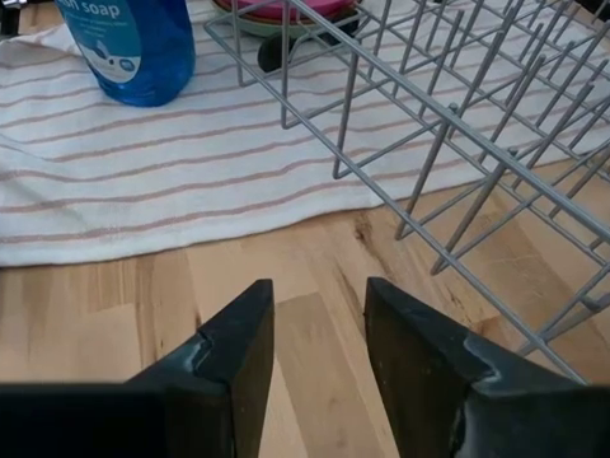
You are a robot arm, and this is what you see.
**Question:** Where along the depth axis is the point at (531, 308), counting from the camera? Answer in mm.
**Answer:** 309 mm

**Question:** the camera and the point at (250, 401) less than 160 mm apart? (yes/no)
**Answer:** Yes

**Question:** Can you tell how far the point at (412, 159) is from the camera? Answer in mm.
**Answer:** 385 mm

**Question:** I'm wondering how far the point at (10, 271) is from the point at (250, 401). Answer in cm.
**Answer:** 30.9 cm

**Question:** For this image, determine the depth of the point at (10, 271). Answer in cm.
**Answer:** 29.4 cm

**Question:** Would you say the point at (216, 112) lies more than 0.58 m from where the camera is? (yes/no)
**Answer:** No

